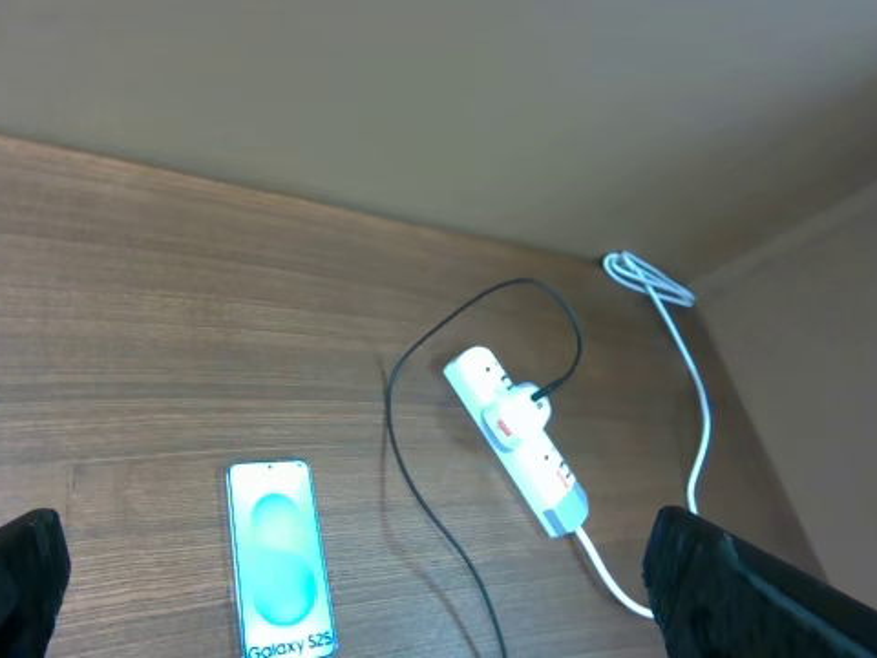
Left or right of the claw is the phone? Left.
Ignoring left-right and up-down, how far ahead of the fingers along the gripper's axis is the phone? 0.253 m in the pointing direction.
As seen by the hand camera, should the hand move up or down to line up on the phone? Down from the camera's view.
